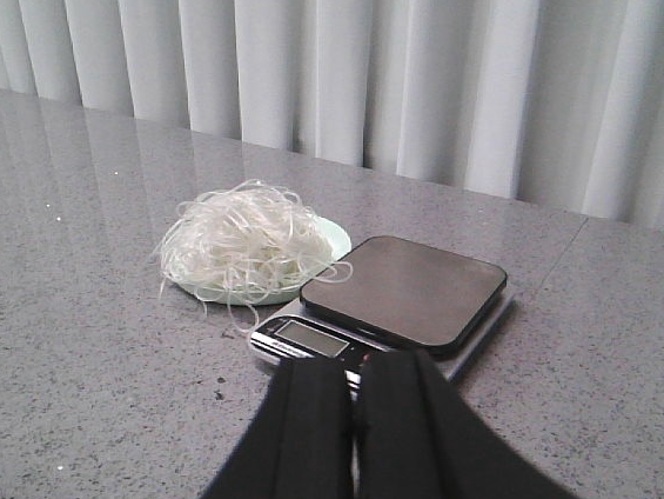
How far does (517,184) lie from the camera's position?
30.34 inches

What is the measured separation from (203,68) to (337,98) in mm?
278

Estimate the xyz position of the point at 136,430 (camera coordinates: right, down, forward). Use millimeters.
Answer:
(-127, 118, 385)

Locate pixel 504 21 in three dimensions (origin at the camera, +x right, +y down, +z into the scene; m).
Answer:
(0.209, -0.275, 0.696)

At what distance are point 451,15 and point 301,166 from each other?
0.979 ft

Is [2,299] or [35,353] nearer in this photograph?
[35,353]

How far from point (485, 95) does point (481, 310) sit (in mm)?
394

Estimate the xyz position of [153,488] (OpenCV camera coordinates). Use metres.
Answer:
(-0.104, 0.139, 0.343)

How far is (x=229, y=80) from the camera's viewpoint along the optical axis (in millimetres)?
1000

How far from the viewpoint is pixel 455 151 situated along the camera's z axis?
0.832 m

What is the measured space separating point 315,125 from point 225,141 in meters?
0.178

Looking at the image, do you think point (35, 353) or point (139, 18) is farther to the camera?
point (139, 18)

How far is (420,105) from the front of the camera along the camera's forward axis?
0.797 m

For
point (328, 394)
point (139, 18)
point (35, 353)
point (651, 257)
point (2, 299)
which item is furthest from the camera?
point (139, 18)

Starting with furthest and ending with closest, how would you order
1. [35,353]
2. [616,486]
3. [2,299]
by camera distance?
[2,299], [35,353], [616,486]

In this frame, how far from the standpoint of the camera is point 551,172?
29.91 inches

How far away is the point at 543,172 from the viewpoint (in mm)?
763

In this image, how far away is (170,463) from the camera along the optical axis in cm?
36.1

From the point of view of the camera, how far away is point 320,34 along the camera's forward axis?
2.710 feet

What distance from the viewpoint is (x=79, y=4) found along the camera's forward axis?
1.084m

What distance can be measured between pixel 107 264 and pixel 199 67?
519mm

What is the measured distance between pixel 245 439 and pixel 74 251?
1.941 feet

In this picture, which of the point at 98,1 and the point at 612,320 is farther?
the point at 98,1
